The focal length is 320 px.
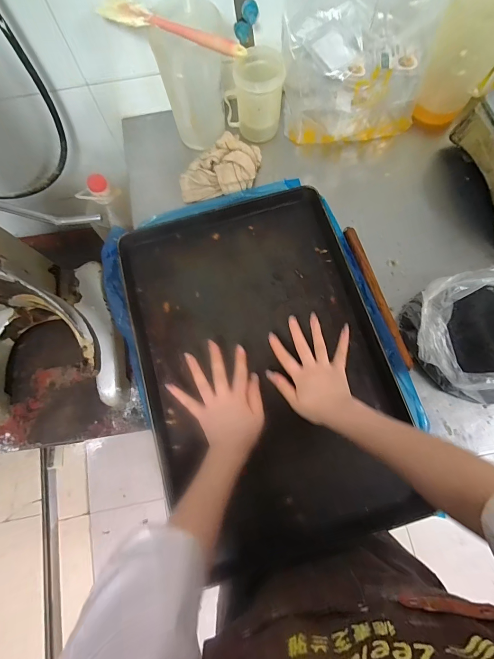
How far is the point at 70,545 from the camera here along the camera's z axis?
4.014 ft

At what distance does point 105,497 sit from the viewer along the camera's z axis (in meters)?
1.29

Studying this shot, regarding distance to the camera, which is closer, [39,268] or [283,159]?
[283,159]

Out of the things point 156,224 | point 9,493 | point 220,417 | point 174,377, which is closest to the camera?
point 220,417

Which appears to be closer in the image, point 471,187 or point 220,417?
point 220,417

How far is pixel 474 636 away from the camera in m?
0.21

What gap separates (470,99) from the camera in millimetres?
660

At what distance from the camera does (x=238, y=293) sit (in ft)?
1.99

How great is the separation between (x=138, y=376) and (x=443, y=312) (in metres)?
0.52

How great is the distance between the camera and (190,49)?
546 millimetres

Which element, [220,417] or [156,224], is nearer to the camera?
[220,417]

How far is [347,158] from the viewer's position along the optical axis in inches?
28.44

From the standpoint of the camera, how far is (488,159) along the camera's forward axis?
602mm

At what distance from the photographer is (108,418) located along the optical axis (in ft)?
2.92

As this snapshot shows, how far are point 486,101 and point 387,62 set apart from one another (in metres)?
0.19

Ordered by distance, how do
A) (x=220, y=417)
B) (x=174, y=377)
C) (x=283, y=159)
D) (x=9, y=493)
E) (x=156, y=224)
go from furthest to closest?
(x=9, y=493)
(x=283, y=159)
(x=156, y=224)
(x=174, y=377)
(x=220, y=417)

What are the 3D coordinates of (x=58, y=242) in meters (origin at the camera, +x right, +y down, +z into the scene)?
(-0.619, -0.284, 1.055)

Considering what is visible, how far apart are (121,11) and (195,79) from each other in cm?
14.4

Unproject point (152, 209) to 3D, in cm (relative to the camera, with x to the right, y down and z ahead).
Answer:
(-20.8, -26.6, 71.2)

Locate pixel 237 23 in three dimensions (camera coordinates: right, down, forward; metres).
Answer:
(-0.018, -0.579, 0.608)

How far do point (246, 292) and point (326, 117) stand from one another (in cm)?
40.7

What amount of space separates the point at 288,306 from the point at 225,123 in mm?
434

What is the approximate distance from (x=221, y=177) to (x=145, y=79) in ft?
0.87
